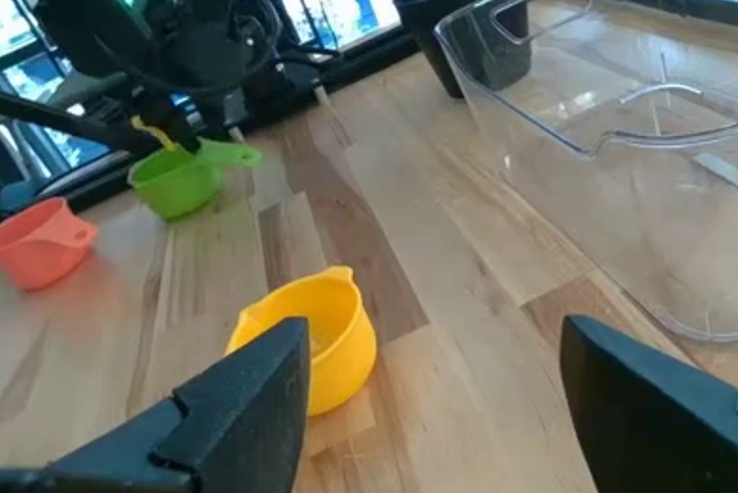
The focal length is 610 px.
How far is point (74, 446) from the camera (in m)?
0.36
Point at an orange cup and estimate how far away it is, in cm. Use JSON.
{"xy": [40, 242], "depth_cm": 54.9}
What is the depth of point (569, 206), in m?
0.35
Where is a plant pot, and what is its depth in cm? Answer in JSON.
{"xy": [425, 0], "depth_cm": 49.9}
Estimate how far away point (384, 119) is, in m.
0.59
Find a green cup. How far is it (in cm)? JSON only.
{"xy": [174, 178], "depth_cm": 55.6}
